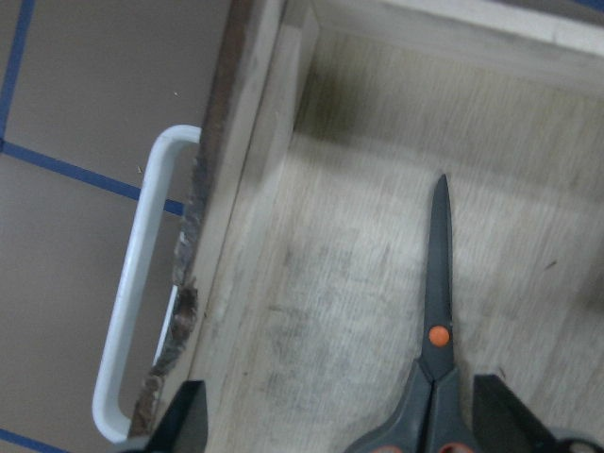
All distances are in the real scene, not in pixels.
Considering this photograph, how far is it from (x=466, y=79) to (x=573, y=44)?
5.6 cm

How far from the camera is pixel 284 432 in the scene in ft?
0.808

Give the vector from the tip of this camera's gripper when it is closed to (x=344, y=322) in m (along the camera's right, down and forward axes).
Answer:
(0.010, -0.007, 0.074)

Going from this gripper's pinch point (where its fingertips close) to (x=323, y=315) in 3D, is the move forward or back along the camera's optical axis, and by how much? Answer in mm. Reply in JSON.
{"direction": "forward", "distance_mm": 76}

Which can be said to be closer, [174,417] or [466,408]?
[174,417]

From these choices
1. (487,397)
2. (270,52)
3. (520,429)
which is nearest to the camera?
(520,429)

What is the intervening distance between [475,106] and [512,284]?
0.090 meters

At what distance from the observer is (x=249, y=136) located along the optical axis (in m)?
0.195

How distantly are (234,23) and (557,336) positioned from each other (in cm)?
20.9

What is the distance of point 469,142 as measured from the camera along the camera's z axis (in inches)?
8.47

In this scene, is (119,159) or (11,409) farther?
(11,409)

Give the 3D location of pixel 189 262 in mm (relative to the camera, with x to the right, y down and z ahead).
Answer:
(-46, 14, 177)

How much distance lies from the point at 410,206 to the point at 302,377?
11.0cm

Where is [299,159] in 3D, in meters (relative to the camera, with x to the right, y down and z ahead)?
(-0.002, -0.036, 0.230)

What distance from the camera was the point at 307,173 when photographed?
0.754 feet

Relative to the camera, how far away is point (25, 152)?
0.342 m

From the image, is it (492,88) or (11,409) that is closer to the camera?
(492,88)

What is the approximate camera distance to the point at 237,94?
0.554 ft

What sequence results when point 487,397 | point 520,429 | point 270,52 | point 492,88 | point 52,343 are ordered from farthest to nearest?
point 52,343 → point 492,88 → point 270,52 → point 487,397 → point 520,429

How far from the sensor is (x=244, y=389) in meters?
0.248

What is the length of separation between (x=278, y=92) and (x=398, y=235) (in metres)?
0.093

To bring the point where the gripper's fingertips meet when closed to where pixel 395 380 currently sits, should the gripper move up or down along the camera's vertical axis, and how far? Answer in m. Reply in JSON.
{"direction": "down", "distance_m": 0.024}

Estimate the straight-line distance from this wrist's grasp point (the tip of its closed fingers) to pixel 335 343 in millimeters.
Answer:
77

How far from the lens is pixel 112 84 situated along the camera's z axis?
334 millimetres

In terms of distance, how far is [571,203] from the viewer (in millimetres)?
211

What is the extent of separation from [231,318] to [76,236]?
198 mm

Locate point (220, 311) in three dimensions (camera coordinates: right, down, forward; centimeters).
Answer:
(-3.9, 4.0, 20.7)
